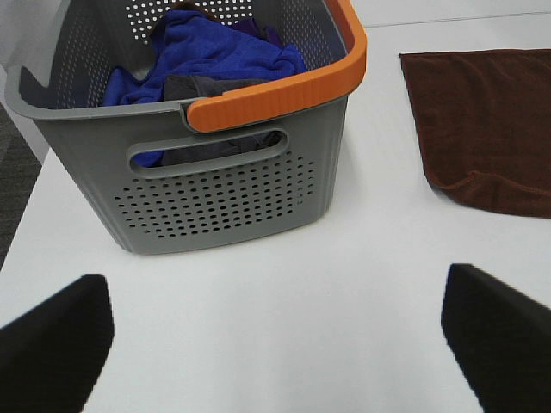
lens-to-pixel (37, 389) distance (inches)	3.4
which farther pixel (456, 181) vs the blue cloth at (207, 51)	blue cloth at (207, 51)
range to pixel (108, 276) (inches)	16.3
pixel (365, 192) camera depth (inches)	18.4
